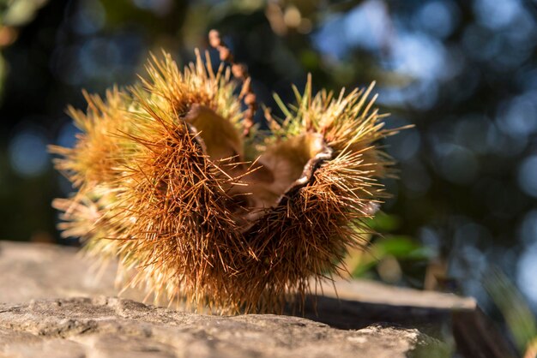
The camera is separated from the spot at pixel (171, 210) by 0.202 meters.
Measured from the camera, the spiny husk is 0.207 meters away.
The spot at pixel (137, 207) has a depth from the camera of 0.206 meters.
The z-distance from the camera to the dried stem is 0.223 meters.
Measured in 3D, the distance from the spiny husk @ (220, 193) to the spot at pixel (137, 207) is 0.019 meters.
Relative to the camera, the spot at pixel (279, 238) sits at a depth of 0.208 meters.
